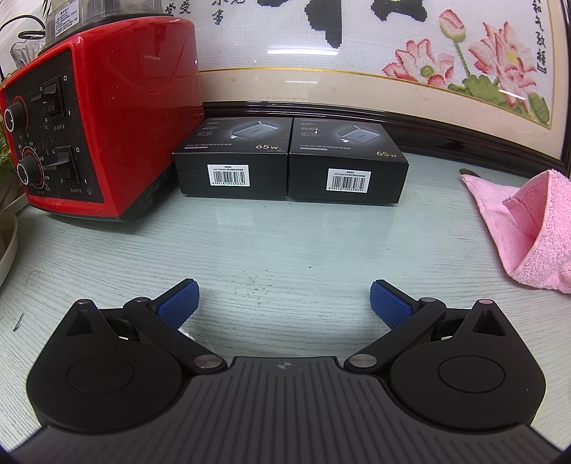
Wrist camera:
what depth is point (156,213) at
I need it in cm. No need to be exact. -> 22 cm, roughly.
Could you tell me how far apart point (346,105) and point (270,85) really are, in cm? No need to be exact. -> It's about 10 cm.
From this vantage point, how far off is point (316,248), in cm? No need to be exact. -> Estimated at 19 cm.
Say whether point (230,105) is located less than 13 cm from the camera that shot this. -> No
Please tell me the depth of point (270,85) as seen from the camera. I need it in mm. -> Around 313 mm.
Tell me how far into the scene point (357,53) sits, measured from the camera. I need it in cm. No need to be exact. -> I'd say 28 cm.
